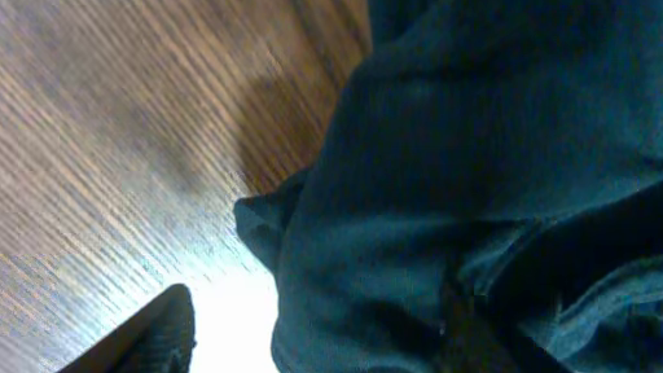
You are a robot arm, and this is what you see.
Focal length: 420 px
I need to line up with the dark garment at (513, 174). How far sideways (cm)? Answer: Right 4.0 cm.
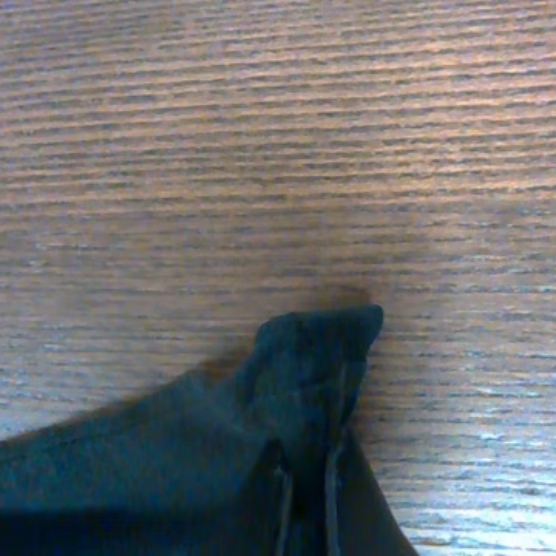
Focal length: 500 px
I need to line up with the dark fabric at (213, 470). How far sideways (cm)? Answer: Left 1.6 cm.
